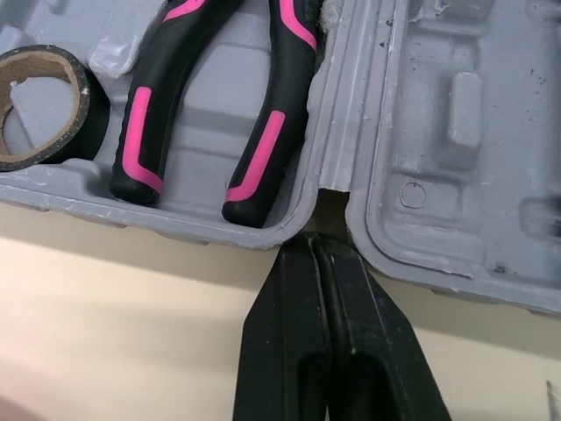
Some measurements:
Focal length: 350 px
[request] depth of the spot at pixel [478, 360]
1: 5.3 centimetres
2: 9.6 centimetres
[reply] 2
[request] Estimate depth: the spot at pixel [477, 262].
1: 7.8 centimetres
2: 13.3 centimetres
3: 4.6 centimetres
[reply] 1
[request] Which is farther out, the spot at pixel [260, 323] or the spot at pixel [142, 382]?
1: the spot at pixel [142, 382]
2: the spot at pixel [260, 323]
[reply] 1
